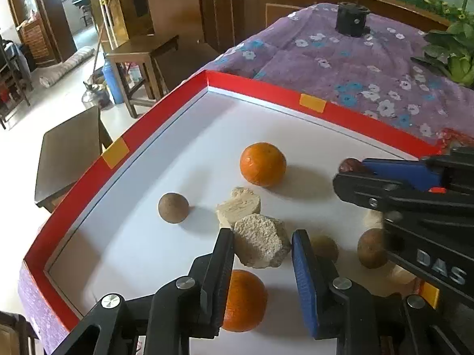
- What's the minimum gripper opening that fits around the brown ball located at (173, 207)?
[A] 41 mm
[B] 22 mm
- B
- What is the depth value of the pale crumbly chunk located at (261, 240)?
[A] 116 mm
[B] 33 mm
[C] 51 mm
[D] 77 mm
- A
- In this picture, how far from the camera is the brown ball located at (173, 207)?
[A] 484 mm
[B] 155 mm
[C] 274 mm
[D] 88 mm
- B
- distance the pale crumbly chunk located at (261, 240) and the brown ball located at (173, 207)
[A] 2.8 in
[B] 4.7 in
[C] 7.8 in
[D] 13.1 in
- A
